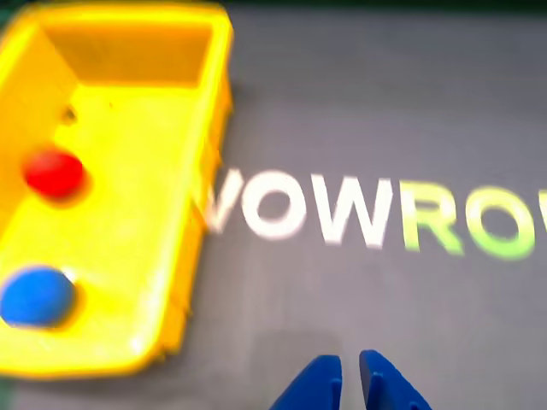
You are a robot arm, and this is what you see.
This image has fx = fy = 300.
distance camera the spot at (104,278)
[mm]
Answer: 197
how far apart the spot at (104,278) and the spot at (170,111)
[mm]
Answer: 145
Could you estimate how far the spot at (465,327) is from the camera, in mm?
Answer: 176
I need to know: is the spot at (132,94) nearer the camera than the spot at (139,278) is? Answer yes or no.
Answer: no
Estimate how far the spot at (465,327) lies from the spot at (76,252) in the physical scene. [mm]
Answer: 255
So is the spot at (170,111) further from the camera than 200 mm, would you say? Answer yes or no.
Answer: yes
